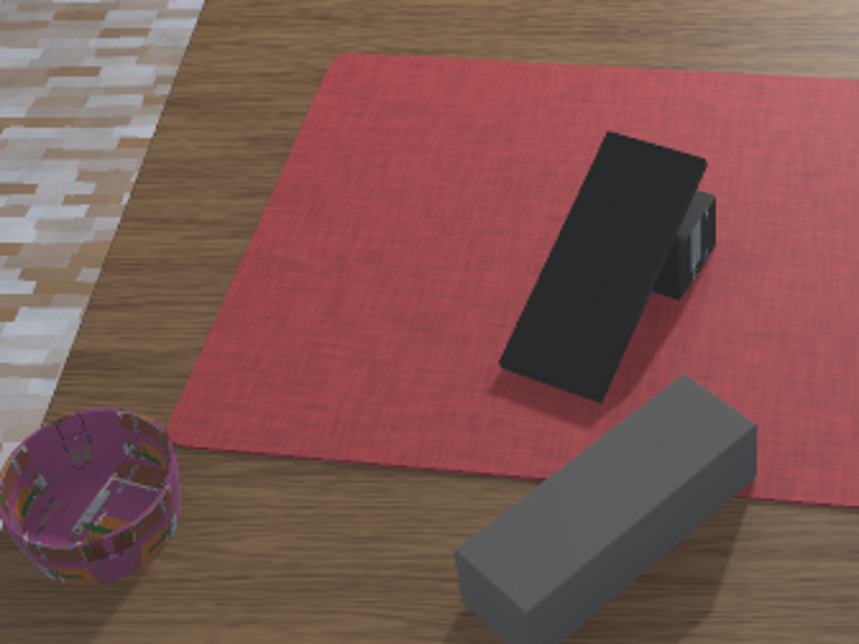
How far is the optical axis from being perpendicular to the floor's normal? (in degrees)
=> 45
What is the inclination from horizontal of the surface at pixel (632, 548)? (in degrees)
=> 90
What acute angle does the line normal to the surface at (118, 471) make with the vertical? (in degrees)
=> 0
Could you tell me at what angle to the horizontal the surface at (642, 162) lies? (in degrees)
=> 24
